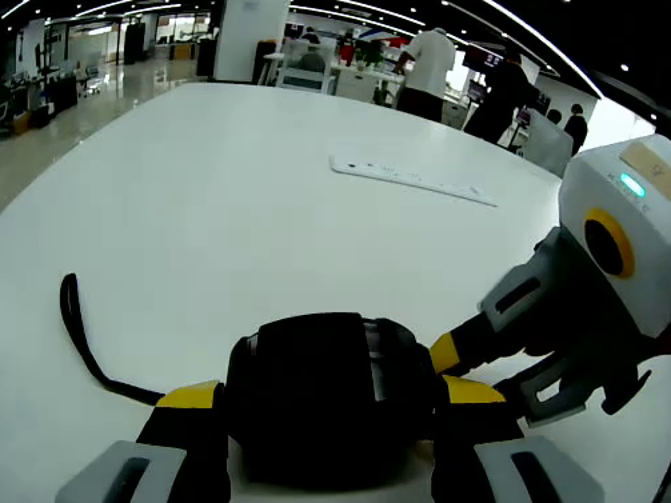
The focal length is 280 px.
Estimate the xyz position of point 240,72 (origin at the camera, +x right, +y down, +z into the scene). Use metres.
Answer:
(-1.692, -3.133, 4.106)

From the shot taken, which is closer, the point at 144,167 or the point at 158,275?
the point at 158,275

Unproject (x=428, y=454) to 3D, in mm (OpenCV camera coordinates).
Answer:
(53, 118, 127)

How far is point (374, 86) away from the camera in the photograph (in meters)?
2.752

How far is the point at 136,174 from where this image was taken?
263 millimetres

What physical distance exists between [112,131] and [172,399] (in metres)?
0.481

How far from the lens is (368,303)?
0.208 metres

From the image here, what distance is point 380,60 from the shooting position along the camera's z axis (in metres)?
2.875

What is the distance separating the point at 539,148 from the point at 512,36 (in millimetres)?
5440

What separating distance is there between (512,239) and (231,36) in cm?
537.7

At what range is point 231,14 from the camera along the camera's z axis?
3383mm

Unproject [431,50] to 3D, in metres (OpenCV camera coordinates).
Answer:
(0.961, -2.026, 2.222)

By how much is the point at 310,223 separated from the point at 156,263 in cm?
14.1

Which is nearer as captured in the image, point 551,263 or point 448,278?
point 551,263

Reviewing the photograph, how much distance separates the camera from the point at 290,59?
7.448ft

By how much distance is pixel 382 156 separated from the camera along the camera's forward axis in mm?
447

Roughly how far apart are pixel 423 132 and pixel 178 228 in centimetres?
65.0

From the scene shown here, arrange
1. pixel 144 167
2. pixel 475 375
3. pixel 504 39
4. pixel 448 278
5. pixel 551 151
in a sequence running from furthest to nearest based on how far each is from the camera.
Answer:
pixel 504 39
pixel 551 151
pixel 144 167
pixel 448 278
pixel 475 375

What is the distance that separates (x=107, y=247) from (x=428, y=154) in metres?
0.554

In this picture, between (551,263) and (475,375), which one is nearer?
(551,263)

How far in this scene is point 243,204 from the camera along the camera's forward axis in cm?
26.3

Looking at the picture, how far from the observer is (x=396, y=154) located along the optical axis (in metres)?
0.477

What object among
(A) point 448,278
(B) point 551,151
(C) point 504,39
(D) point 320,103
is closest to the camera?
(A) point 448,278
